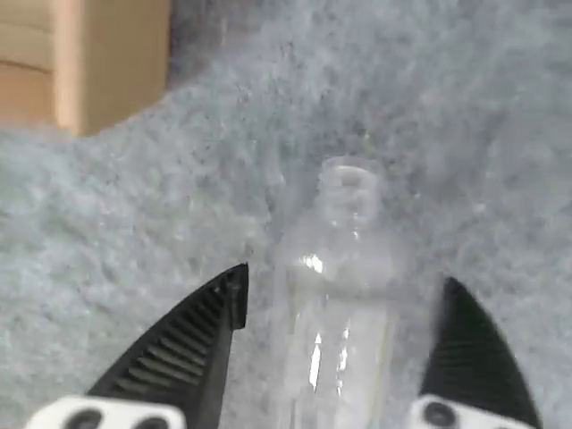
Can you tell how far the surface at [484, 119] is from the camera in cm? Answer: 12.7 centimeters
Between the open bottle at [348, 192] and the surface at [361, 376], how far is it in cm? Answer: 8.3 centimeters
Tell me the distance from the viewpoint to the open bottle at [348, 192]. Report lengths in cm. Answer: 13.8 centimeters
